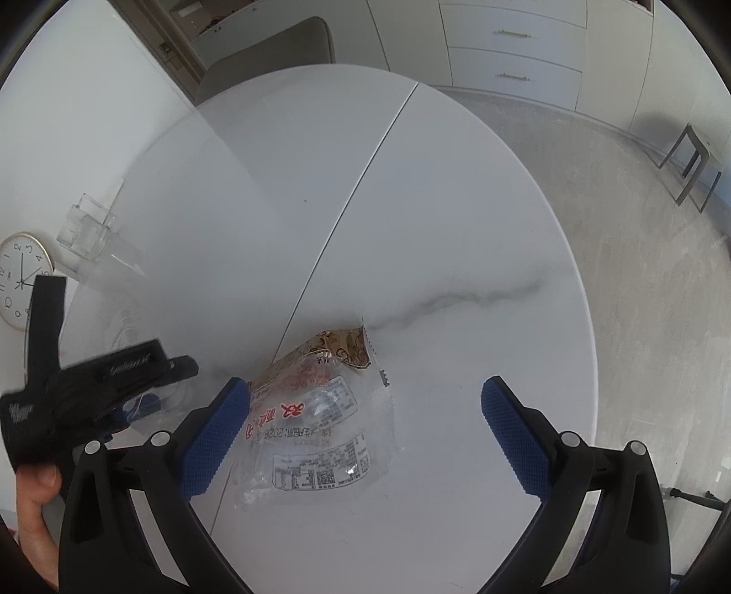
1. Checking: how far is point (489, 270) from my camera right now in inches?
6.7 inches
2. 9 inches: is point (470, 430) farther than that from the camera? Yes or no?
No
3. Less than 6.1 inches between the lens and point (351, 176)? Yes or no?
No
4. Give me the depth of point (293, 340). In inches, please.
7.6 inches
